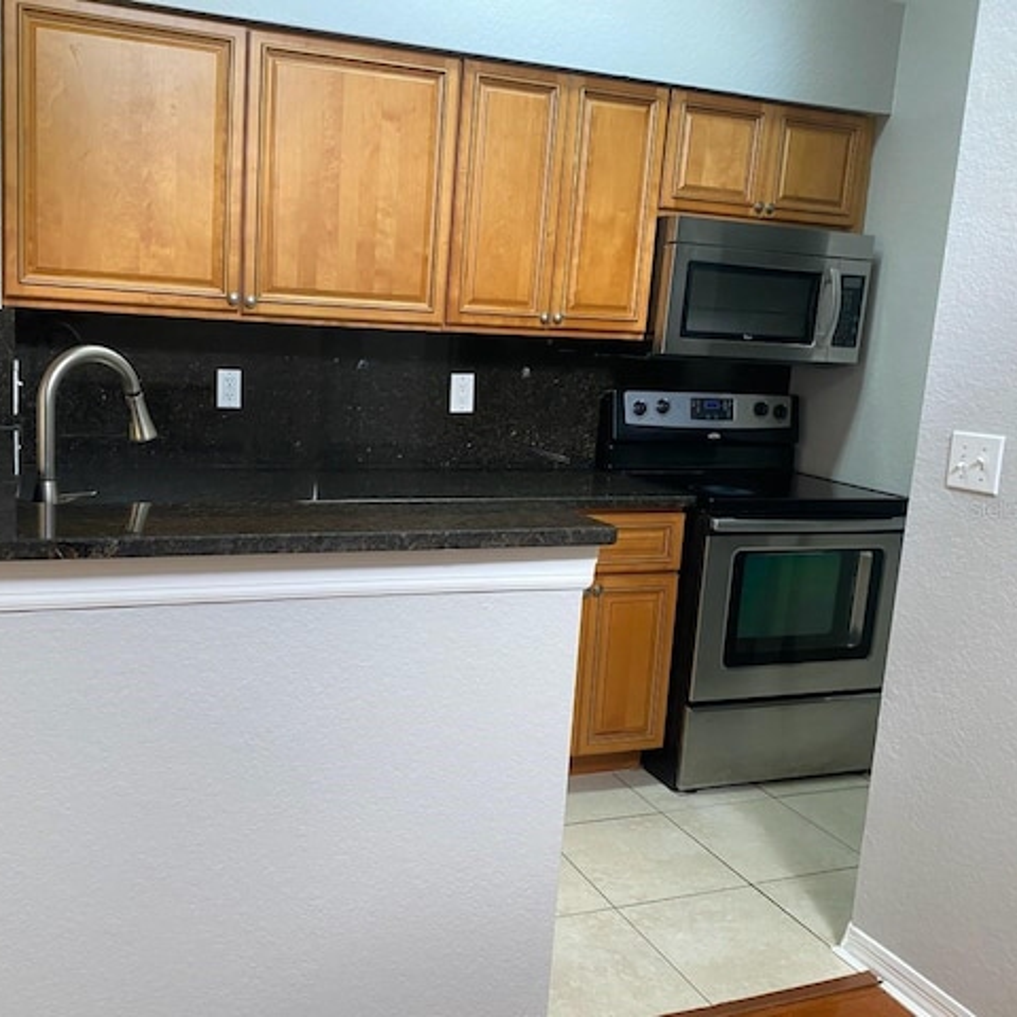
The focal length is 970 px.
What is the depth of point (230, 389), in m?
2.914
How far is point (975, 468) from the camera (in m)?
1.869
